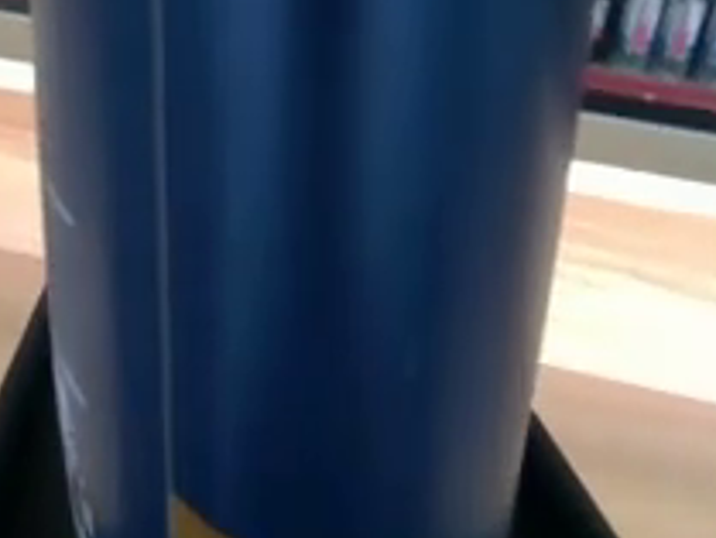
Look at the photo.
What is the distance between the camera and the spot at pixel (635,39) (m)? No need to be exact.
2.25
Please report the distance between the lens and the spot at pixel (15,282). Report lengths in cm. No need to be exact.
80
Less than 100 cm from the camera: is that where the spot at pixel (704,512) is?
yes
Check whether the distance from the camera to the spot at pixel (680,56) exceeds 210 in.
no
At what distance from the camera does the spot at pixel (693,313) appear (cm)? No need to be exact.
77
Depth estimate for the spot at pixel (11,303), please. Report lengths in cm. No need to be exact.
77
